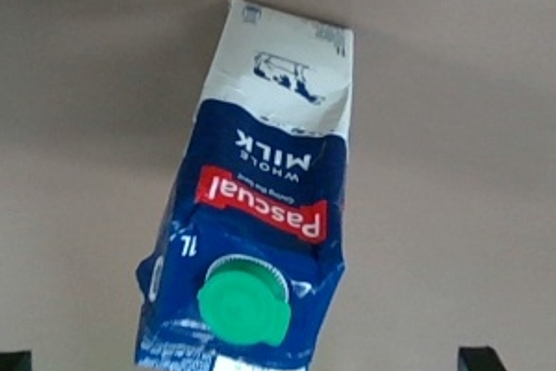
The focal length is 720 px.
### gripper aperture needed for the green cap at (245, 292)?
1.3 inches.

